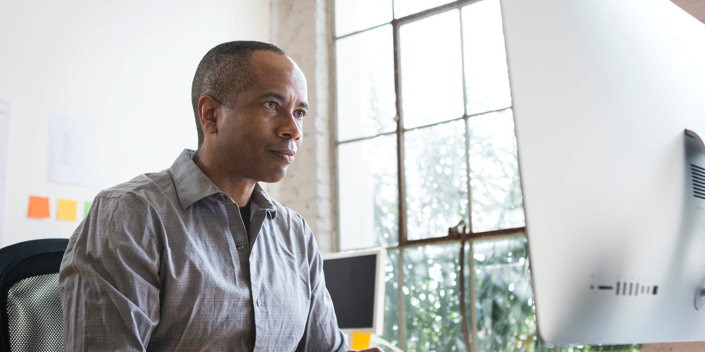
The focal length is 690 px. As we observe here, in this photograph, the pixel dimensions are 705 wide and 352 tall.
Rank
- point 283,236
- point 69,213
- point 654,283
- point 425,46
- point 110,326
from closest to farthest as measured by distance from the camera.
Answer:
point 654,283 < point 110,326 < point 283,236 < point 69,213 < point 425,46

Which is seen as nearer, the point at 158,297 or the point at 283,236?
the point at 158,297

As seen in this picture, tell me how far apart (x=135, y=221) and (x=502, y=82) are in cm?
244

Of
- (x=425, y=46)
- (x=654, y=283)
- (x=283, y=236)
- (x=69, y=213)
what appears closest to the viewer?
(x=654, y=283)

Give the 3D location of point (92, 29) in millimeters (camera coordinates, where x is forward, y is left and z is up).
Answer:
(3006, 1114, 628)

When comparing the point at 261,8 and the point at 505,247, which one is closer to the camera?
the point at 505,247

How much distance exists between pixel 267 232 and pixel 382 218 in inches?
83.7

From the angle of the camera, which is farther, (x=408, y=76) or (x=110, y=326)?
(x=408, y=76)

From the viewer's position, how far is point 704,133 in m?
0.83

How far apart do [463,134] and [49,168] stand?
182 cm

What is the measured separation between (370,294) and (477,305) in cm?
83

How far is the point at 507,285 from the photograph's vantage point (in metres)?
3.08

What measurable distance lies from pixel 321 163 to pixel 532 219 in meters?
3.04

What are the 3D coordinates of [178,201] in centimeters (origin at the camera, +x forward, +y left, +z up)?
(126, 31, -5)

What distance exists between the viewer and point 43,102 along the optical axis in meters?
2.75

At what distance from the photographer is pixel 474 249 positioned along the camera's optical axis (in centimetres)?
319

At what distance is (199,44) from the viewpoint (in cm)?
349

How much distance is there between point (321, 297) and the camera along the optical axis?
148 centimetres

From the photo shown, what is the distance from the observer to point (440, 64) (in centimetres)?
348

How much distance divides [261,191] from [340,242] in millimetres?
2183

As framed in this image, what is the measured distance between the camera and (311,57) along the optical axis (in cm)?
374

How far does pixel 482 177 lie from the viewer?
10.6 ft

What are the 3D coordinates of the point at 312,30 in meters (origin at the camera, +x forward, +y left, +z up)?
(3.77, 0.22, 0.79)
